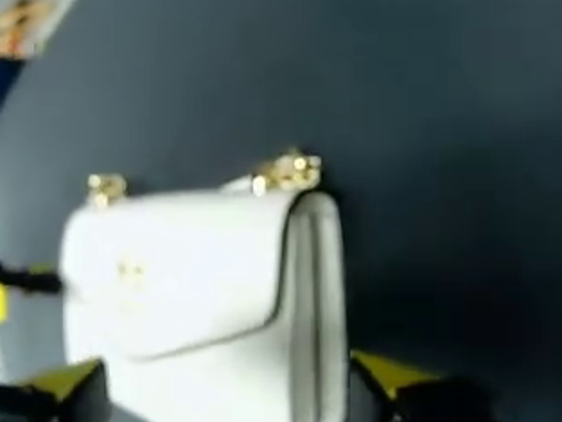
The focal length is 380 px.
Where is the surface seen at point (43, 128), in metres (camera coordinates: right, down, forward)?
(-0.302, -0.110, 0.419)

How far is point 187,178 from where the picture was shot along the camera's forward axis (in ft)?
0.826

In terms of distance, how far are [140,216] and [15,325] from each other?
0.588 m

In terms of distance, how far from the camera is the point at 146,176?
28.0cm

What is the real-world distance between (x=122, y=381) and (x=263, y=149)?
16.6 cm

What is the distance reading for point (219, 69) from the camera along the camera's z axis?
0.232 meters

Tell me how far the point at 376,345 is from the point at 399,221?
0.061 meters

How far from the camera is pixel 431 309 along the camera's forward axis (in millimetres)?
161

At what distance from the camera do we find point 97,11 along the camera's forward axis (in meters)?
0.333

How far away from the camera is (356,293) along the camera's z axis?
7.20 inches

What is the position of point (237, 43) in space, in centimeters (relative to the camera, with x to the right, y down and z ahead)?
(-2.4, -10.4, 22.3)

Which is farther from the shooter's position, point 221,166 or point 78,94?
point 78,94

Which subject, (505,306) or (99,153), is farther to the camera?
(99,153)

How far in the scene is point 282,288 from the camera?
0.147 meters

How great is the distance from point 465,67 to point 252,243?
121 mm

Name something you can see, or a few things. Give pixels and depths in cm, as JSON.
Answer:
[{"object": "bag", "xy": [207, 307], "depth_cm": 16.2}]

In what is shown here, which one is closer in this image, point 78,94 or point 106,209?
point 106,209

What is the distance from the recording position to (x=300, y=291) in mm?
154
